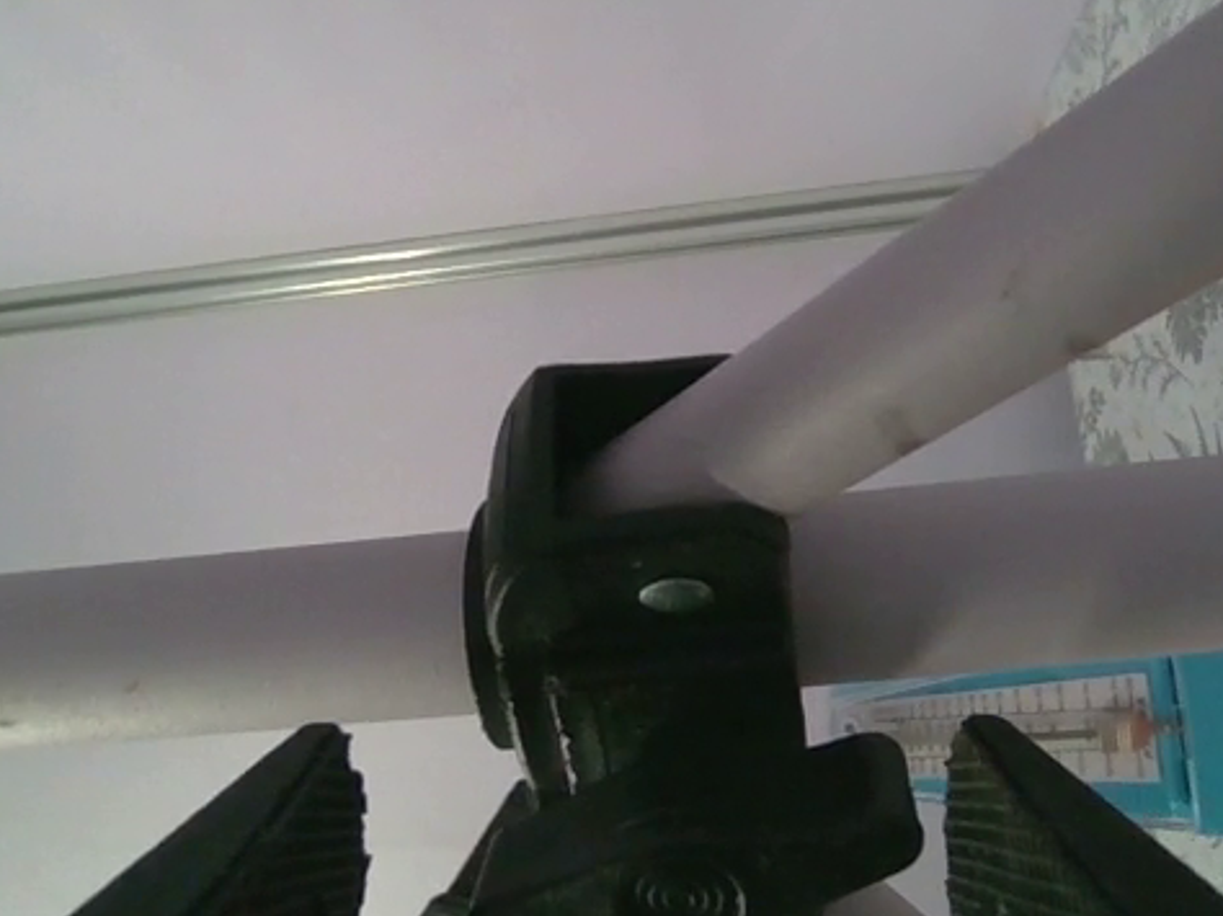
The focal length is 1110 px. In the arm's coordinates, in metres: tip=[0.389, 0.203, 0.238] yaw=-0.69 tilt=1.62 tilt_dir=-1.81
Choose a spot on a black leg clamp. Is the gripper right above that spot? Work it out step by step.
Black leg clamp: at (679, 860)
Going straight down, the gripper lands at: (695, 787)
Gap right in the image ≈ -0.004 m
Gap up in the image ≈ 0.006 m (as if seen from straight overhead; perspective puts the point's pixel below the landing spot)
Image right, in the arm's axes = (cos(yaw), sin(yaw)) = (cos(-0.69), sin(-0.69)) = (0.771, -0.637)
Image up, in the arm's axes = (-sin(yaw), cos(yaw)) = (0.637, 0.771)
Move = gap right · image right + gap up · image up = -0.004 · (0.771, -0.637) + 0.006 · (0.637, 0.771) = (0.001, 0.007) m
New position = tip + move = (0.389, 0.203) + (0.001, 0.007) = (0.390, 0.210) m
Distance to move = √(0.001² + 0.007²) = 0.007 m
Lined up (within 0.02 m)? 0.007 < 0.02, so yes
